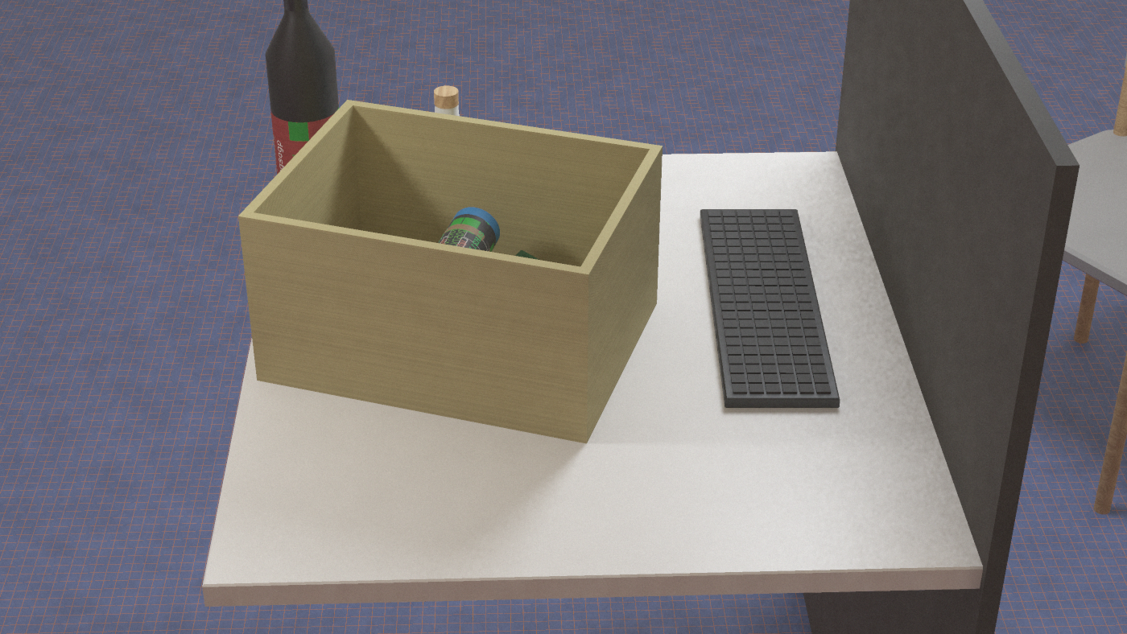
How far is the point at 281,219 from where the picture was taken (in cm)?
193.4

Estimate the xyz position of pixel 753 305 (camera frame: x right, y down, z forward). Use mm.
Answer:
(232, -14, 2165)

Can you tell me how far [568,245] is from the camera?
2179 millimetres

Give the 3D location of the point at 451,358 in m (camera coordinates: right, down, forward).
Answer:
(-0.124, 0.046, 1.954)

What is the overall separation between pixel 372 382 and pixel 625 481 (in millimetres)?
318

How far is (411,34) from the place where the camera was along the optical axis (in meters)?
4.750

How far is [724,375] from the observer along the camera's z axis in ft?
6.712

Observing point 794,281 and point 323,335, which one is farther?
point 794,281

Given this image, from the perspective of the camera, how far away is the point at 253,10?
4.882m

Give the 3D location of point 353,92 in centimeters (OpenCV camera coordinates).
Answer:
(-52.6, -56.2, 445.2)

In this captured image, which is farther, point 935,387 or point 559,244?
point 559,244

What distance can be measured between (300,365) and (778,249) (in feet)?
2.114

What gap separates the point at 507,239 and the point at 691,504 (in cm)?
48.6

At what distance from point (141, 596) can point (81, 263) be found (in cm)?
109.2

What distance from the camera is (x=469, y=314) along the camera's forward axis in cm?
191.4

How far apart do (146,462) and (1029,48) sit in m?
2.659

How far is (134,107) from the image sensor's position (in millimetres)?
4382

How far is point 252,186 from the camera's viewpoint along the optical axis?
4048 millimetres

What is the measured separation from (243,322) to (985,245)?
210.8 centimetres

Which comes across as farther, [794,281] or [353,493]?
[794,281]

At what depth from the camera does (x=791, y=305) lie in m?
2.165
